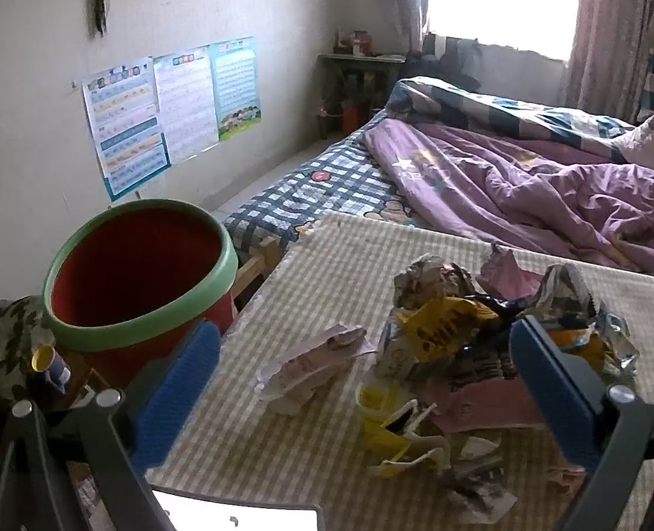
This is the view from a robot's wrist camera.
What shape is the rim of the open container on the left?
The rim is round.

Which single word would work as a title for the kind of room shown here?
Bedroom

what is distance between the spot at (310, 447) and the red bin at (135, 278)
35.5 cm

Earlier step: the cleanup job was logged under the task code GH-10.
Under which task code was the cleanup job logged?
GH-10

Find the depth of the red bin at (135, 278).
46.9 cm

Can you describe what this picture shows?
Two blue-padded gripper fingers reach over a checked surface with crumpled wrappers on it, beside a red bin with a green rim and a bed with purple and checked bedding.

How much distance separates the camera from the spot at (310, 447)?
26.3 cm

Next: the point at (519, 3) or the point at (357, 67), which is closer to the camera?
the point at (519, 3)

